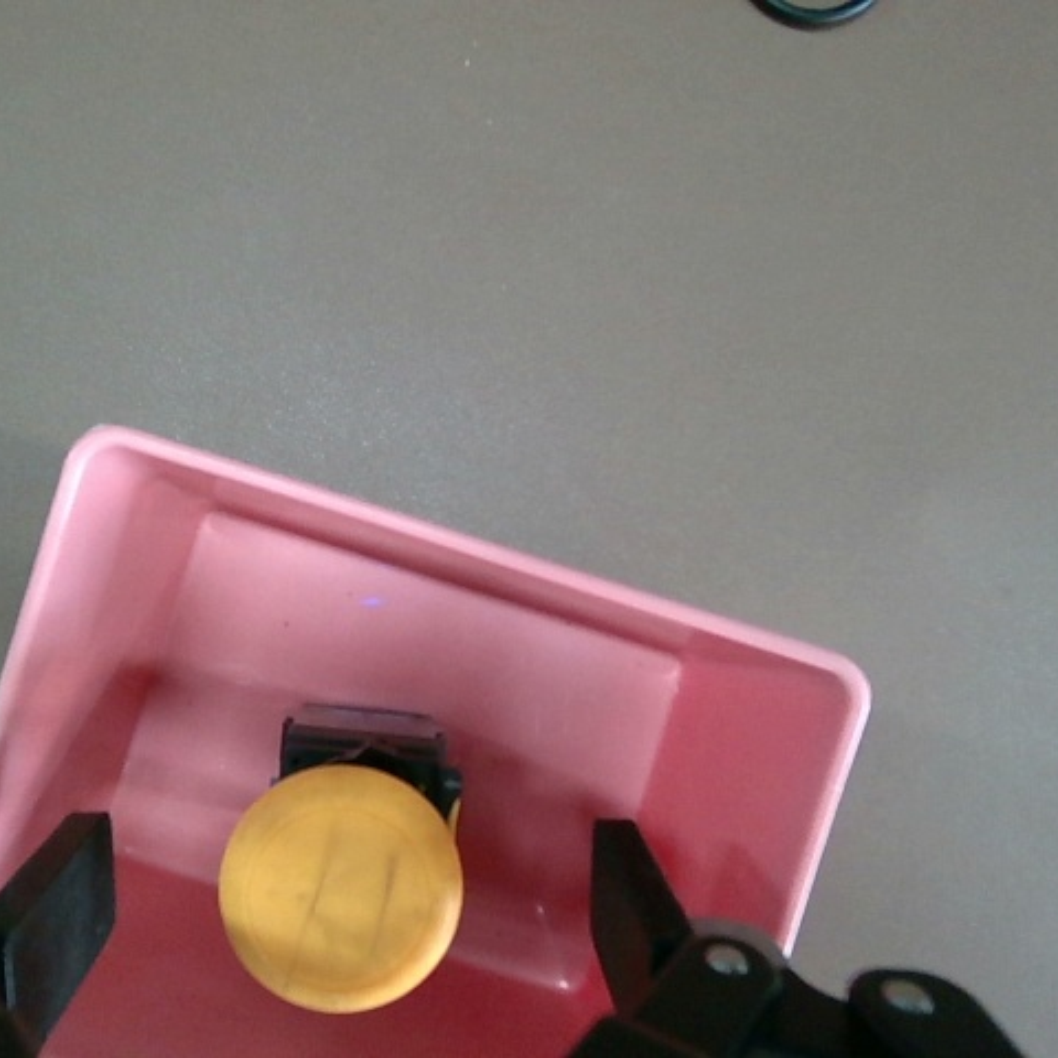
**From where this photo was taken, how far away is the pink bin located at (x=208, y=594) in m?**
0.213

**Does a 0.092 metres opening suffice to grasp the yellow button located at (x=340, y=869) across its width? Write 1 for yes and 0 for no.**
1

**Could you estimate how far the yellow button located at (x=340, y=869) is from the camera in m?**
0.131

